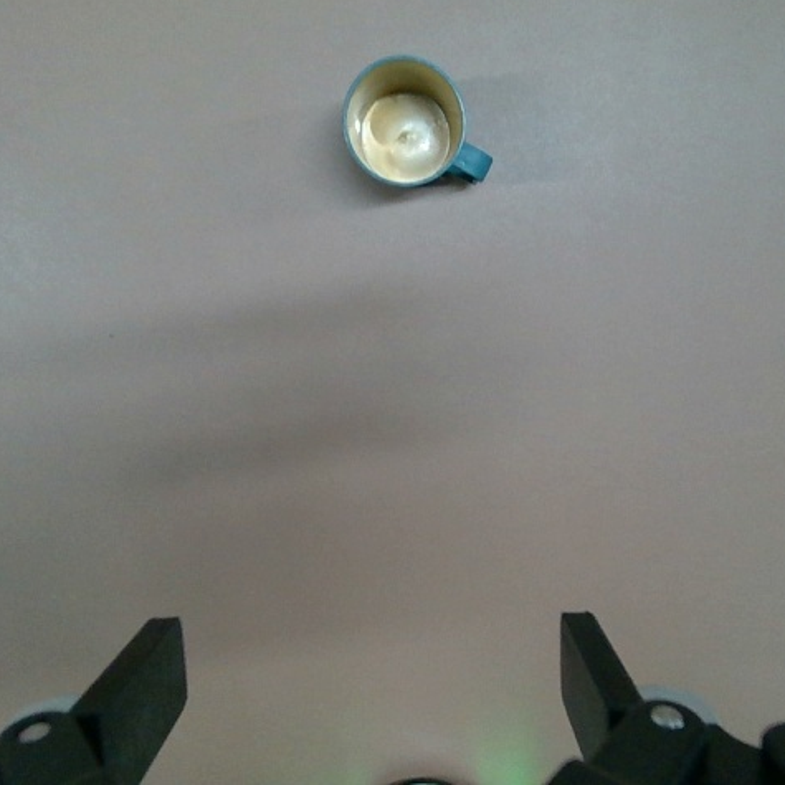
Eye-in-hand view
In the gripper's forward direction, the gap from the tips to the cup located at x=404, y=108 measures 37.5 centimetres.
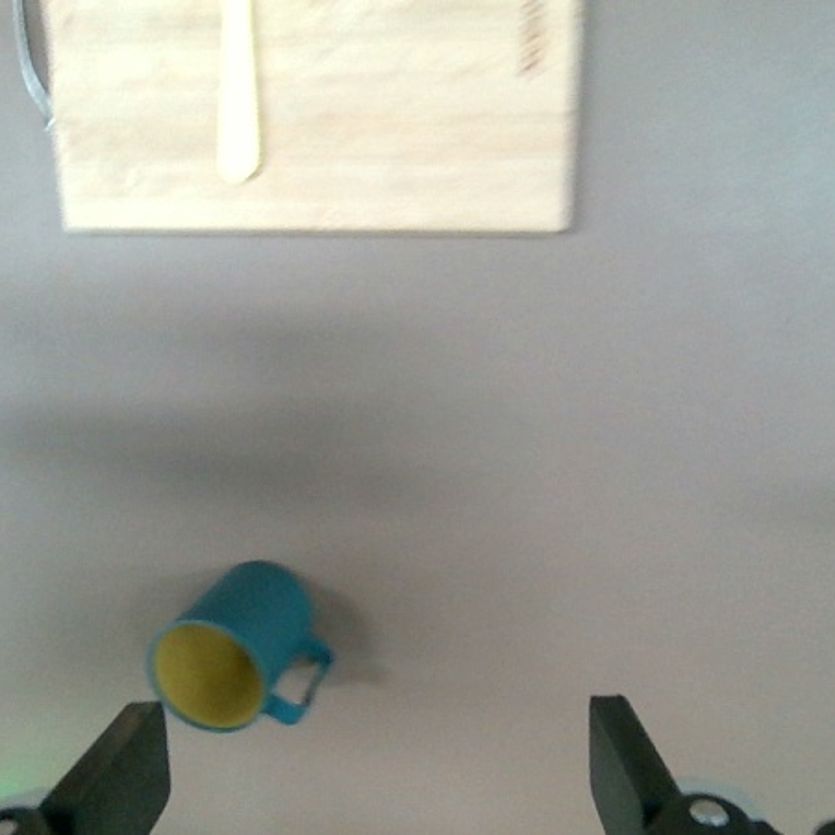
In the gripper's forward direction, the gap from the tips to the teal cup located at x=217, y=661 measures 32.8 centimetres.
